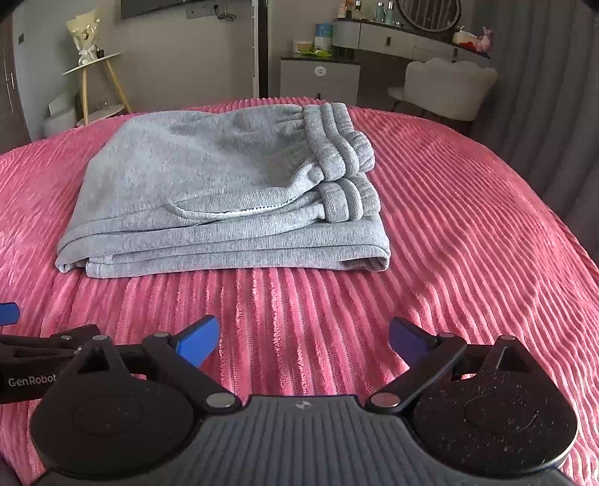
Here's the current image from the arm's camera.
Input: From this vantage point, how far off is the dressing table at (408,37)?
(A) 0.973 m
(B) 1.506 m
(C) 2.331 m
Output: (A) 0.973 m
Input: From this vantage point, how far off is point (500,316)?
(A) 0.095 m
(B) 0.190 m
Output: (B) 0.190 m
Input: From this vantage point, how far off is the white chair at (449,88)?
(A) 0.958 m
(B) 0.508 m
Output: (A) 0.958 m
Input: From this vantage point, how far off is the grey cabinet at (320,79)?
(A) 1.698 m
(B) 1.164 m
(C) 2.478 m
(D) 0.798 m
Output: (B) 1.164 m
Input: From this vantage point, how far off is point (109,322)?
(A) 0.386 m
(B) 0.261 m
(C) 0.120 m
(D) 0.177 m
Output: (D) 0.177 m
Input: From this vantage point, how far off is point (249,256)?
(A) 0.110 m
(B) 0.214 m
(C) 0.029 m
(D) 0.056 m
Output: (B) 0.214 m
